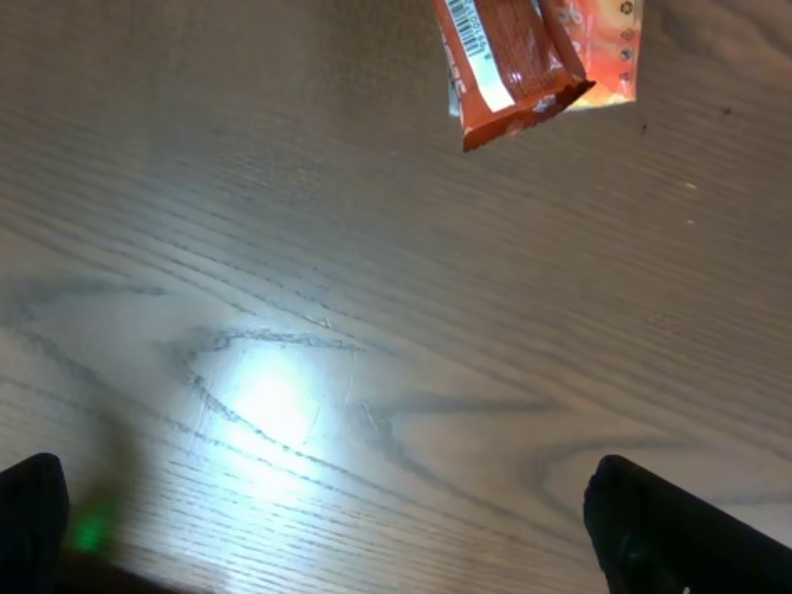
<question>Am I, at my fingertips, closer than 30 cm to the orange snack bar at column 519, row 81?</question>
<answer>yes</answer>
